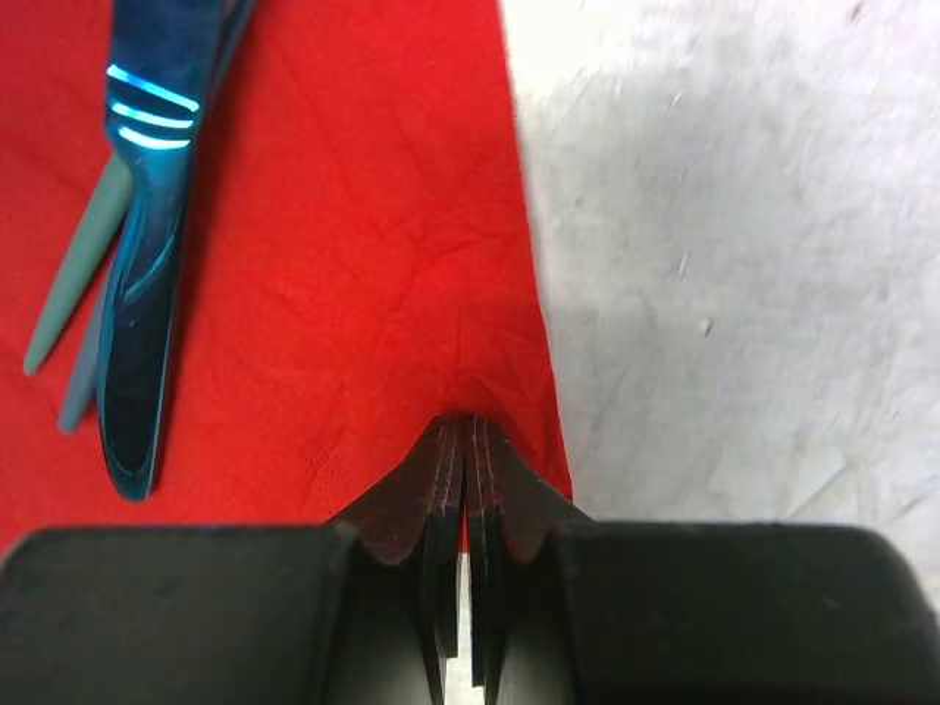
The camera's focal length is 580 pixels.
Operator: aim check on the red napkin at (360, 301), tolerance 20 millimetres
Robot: No
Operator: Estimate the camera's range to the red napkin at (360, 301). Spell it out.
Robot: One hundred forty-two millimetres
